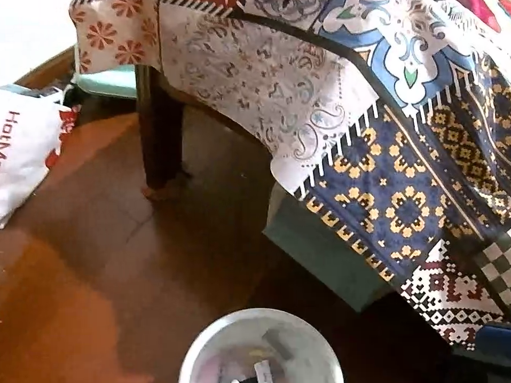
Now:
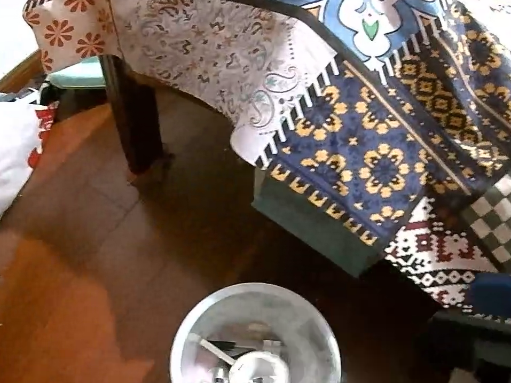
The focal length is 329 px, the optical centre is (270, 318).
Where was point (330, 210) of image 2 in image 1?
[355, 245]
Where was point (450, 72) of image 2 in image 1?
[476, 124]
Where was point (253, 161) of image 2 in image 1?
[292, 191]
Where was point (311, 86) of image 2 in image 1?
[352, 126]
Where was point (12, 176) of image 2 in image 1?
[28, 174]
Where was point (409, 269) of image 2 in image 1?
[421, 306]
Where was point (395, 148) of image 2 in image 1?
[419, 191]
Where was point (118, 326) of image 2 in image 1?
[120, 338]
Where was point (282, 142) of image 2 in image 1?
[320, 176]
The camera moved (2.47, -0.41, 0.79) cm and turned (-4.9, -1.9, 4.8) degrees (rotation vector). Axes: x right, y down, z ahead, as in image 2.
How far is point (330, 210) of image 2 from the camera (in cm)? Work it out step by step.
In image 1: (355, 245)
Lens distortion: small
Without the rotation = (355, 245) rotated by (4.9, 1.9, -4.8) degrees = (361, 206)
Shift in x = 361 - 330 = 31 px
Pixels from centre = 361 - 270 = 91 px
Depth = (focal length * move right - pixels from centre * move ahead) / shift = (329 * 2.47 - 91 * 0.79) / 31 = (812.63 - 71.89) / 31 = 740.74 / 31 = 23.9 cm
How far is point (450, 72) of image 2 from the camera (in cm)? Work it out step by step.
In image 1: (476, 124)
Lens distortion: too large to triangulate
Depth ≈ 15.8 cm
